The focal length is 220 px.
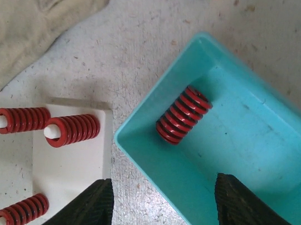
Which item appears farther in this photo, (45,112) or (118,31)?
(45,112)

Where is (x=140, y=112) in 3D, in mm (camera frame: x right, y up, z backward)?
(-8, 0, -172)

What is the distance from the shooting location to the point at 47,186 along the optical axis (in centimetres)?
30.0

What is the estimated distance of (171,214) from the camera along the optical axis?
0.235m

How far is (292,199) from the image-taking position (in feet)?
0.581

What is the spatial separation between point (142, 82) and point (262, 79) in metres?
0.121

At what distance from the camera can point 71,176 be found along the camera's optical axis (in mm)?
276

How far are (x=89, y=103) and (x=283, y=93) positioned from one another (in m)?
0.212

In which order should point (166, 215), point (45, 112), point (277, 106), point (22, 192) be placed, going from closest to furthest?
point (277, 106), point (166, 215), point (45, 112), point (22, 192)

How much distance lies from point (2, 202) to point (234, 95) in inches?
15.38

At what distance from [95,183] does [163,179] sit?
9.3 cm

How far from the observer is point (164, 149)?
0.679ft

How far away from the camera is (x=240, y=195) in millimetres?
69

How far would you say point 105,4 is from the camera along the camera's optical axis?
249 millimetres

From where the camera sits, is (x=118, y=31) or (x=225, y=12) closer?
(x=225, y=12)

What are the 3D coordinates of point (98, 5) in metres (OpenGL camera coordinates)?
(-0.060, 0.121, -0.246)

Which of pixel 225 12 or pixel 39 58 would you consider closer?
pixel 225 12

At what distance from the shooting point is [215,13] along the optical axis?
20.4cm

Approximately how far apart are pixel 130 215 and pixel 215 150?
5.17 inches

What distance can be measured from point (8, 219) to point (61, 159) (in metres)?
0.085

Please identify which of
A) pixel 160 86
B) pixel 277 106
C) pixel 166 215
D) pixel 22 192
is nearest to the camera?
pixel 160 86

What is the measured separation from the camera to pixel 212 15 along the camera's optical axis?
20.6 cm

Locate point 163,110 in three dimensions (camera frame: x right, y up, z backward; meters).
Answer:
(0.012, 0.002, -0.201)
